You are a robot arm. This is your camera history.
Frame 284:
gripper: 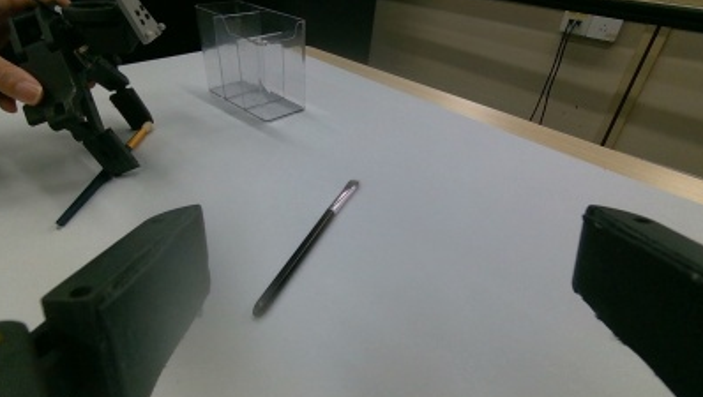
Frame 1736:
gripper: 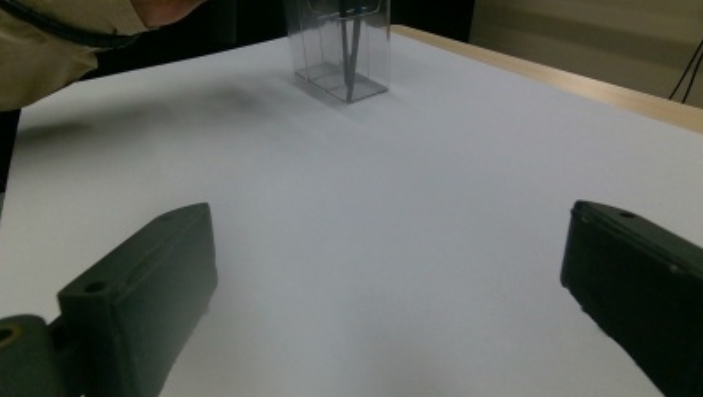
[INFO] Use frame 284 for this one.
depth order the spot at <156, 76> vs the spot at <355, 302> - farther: the spot at <156, 76>
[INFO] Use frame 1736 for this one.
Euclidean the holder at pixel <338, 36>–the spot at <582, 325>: 30.5 cm
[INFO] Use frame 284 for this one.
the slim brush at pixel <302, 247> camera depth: 26.1 cm
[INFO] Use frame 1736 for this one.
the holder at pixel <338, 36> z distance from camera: 36.1 cm
